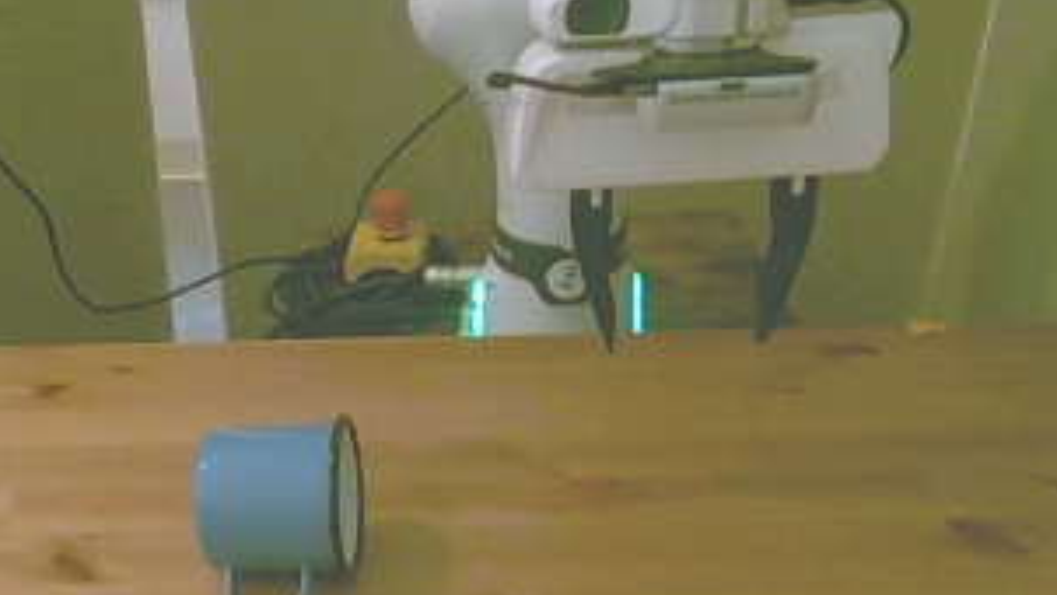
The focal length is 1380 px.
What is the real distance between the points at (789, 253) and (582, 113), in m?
0.142
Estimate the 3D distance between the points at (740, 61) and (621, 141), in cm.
7.0
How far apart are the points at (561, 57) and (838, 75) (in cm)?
14.4
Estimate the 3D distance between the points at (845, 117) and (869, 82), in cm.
2.0
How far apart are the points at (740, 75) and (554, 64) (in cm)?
9.7
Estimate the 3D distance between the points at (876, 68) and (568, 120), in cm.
15.6
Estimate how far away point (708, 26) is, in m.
0.664
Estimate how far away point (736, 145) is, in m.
0.715
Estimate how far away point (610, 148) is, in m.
0.716
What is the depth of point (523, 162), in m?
0.717
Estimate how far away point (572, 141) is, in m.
0.714
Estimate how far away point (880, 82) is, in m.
0.701
